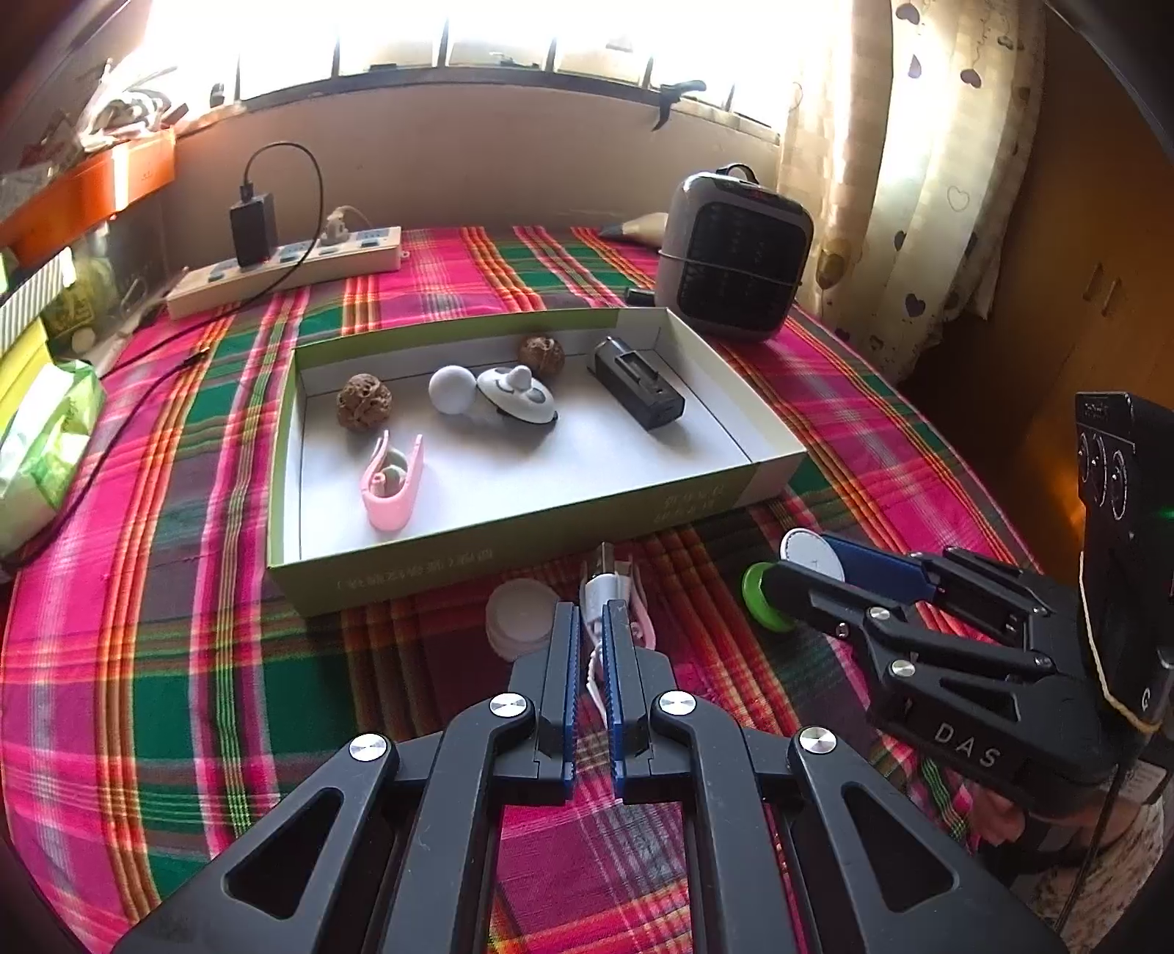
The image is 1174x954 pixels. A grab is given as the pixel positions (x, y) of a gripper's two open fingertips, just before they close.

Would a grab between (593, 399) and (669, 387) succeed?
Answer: Yes

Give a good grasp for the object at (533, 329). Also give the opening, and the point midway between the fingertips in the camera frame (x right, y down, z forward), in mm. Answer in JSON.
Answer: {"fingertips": [[263, 470], [329, 463]], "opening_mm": 37, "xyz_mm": [-138, -15, 183]}

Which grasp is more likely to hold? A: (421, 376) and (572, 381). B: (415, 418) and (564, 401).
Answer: B

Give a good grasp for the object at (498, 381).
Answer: [[412, 402], [575, 412]]

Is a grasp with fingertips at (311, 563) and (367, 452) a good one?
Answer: No

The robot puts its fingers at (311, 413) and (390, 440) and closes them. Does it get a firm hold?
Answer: No

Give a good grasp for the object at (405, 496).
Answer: [[350, 487], [442, 490]]

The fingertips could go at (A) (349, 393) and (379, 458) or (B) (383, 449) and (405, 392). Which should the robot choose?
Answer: A

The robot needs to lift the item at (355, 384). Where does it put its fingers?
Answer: [[329, 428], [408, 414]]

